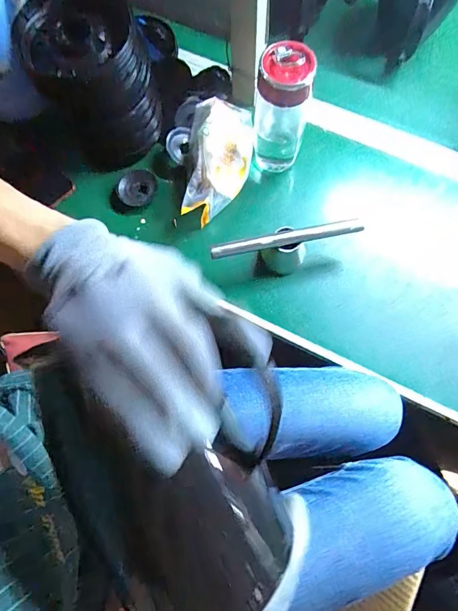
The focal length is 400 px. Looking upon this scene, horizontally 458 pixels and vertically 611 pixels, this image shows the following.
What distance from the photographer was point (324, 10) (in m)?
0.687

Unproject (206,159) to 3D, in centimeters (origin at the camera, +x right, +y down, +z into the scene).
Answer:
(-3.1, -20.5, 56.3)

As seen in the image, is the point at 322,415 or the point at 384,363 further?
the point at 384,363

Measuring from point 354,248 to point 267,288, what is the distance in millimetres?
135

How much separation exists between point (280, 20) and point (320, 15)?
8.6cm

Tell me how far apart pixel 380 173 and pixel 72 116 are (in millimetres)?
474

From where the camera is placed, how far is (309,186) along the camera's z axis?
2.138ft

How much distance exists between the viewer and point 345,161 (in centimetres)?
62.0

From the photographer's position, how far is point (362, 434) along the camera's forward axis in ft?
1.515

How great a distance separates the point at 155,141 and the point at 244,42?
0.625 feet

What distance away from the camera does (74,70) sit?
50.4 centimetres

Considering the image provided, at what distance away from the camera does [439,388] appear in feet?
1.754

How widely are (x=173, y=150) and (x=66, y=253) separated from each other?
16.06 inches

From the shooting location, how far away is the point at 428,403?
51.6cm

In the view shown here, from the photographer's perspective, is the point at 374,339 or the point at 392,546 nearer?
the point at 392,546

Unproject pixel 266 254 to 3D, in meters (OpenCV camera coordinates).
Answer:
(0.052, -0.071, 0.556)

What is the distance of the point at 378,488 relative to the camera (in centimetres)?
40.0

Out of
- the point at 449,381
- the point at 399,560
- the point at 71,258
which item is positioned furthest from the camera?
the point at 449,381

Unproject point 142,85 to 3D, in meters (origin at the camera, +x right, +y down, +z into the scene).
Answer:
(-0.117, -0.297, 0.544)

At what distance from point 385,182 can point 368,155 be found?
0.196 feet

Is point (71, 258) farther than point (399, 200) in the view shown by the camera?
No

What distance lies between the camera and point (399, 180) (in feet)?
2.105

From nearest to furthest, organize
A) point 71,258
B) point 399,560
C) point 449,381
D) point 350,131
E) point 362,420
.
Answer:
1. point 71,258
2. point 399,560
3. point 362,420
4. point 449,381
5. point 350,131
